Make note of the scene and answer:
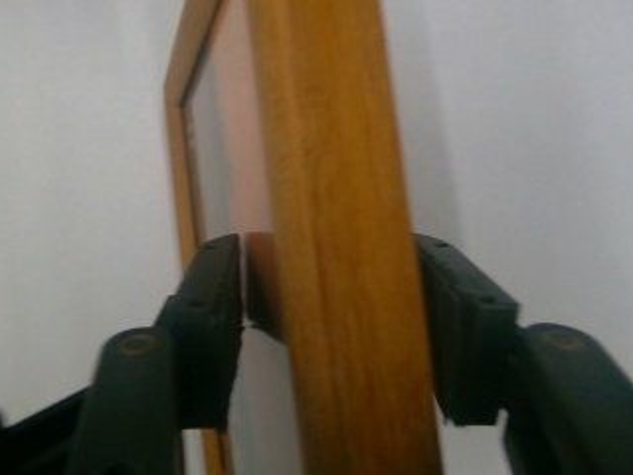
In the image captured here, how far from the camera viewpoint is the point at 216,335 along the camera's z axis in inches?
2.72

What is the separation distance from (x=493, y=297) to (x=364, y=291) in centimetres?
2.2

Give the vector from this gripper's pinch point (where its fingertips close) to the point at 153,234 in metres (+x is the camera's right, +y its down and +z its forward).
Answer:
(-0.071, -0.008, 0.068)

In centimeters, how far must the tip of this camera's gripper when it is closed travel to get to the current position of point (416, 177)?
8.7

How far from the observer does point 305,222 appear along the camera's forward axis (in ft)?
0.200

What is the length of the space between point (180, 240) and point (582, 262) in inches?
6.49

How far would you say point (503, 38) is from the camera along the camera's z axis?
184 mm

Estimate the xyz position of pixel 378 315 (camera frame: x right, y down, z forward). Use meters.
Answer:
(0.009, 0.011, 0.061)

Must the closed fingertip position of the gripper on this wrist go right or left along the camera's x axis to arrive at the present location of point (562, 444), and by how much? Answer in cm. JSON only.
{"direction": "right", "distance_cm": 3.0}

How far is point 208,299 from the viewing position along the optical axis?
0.073 meters

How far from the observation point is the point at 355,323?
0.202 ft

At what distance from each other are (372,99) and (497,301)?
38 millimetres

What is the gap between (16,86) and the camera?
18.0 cm

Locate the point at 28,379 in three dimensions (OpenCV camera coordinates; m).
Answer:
(-0.127, 0.063, 0.179)

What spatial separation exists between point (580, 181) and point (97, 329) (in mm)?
212

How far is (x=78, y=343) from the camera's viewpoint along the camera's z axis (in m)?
0.180

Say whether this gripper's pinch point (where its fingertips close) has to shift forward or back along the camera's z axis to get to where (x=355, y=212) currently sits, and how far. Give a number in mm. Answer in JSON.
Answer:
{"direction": "back", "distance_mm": 41}

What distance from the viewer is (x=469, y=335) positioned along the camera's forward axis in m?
0.070

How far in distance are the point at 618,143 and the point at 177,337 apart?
193 mm

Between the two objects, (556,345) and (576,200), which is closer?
(556,345)

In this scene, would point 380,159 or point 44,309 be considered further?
point 44,309

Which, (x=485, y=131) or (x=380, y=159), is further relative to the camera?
(x=485, y=131)

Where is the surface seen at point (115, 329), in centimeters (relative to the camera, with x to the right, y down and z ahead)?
(-8.7, 4.0, 18.0)

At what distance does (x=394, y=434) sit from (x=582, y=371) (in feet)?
0.091

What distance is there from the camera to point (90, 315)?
18.0 centimetres
